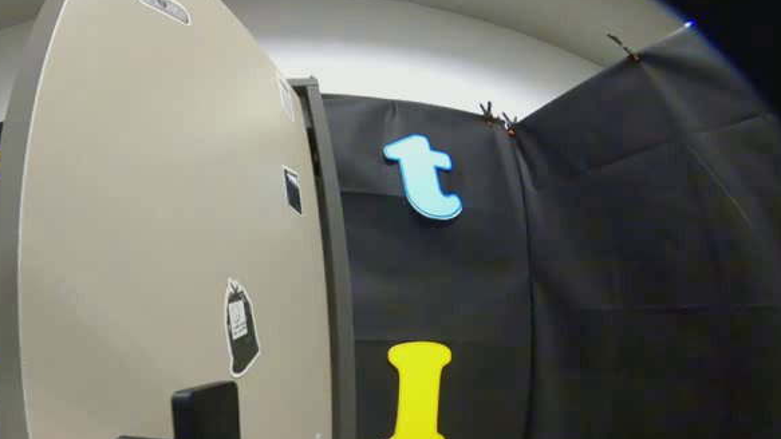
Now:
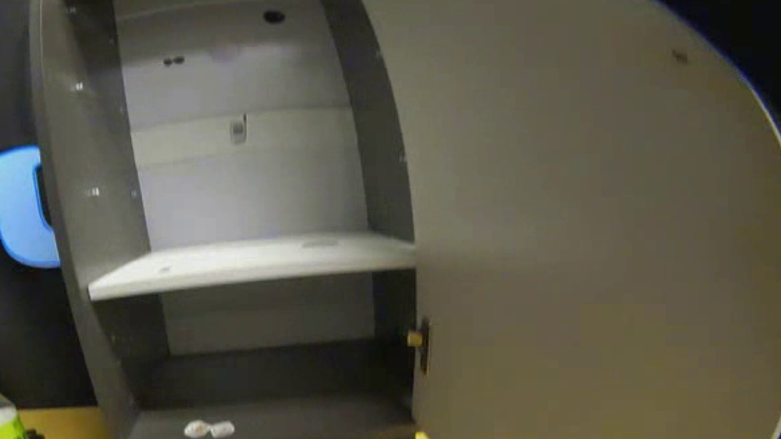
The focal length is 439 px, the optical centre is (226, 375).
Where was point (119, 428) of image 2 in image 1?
out of view
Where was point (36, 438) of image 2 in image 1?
out of view
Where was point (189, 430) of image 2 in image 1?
out of view
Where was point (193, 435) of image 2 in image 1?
out of view
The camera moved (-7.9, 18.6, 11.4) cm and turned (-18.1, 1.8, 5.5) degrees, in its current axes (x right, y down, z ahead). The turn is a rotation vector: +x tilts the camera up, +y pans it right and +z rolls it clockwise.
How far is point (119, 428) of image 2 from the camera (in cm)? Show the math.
Same point in image 1: out of view, so can't triangulate
Depth by eye ≈ 46.1 cm
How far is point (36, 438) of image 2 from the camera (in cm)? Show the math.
Same point in image 1: out of view, so can't triangulate
Depth by eye ≈ 71.8 cm
